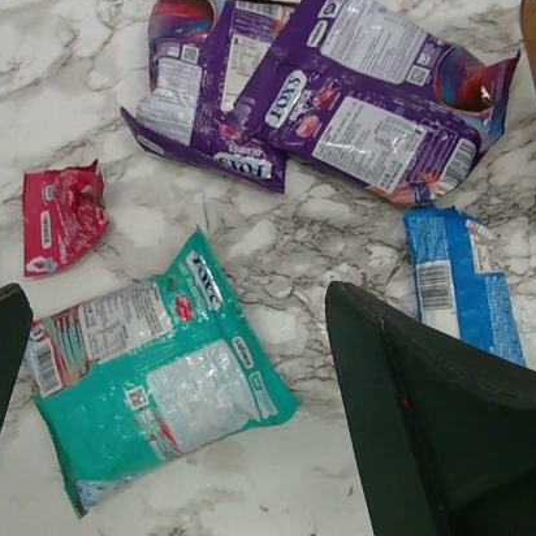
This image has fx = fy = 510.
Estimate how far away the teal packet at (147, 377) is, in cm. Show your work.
Physical span ≈ 14.7 cm
Opposite edges: (50, 432), (247, 321)
Span in pixels = √((247 − 50)² + (432 − 321)²) = 226 px
Distance from the camera = focal length × physical span / span in pixels = 510 × 14.7 / 226 = 33.2 cm
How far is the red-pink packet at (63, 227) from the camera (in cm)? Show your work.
Physical span ≈ 7.6 cm
Opposite edges: (56, 170), (68, 264)
Span in pixels = √((68 − 56)² + (264 − 170)²) = 95 px
Distance from the camera = focal length × physical span / span in pixels = 510 × 7.6 / 95 = 40.8 cm
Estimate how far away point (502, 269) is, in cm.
33.0
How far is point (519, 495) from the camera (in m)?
0.062
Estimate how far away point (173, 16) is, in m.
0.375
